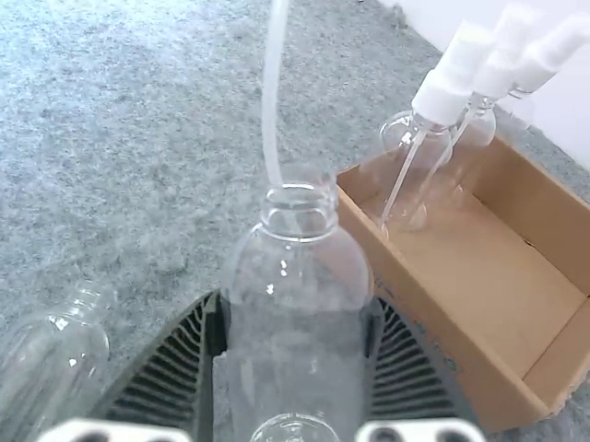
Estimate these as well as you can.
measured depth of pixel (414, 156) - 21.9 cm
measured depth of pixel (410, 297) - 22.1 cm
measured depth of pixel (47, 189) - 26.2 cm
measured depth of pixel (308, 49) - 43.6 cm
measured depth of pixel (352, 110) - 38.6 cm
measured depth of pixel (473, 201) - 34.3 cm
